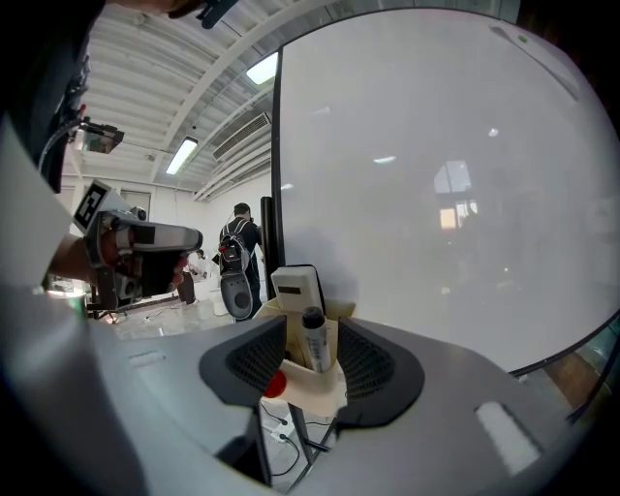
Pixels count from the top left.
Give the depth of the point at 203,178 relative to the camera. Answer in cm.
I'd say 296.3 cm.
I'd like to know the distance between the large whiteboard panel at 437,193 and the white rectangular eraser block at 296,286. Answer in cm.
It comes to 20.5 cm.
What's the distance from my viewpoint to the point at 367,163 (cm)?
The point at 367,163 sits about 17.9 cm away.
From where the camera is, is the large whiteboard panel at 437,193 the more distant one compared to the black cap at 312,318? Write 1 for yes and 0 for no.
1
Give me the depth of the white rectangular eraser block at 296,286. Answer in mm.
163 mm, roughly.
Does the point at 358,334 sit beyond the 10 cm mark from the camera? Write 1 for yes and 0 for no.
0
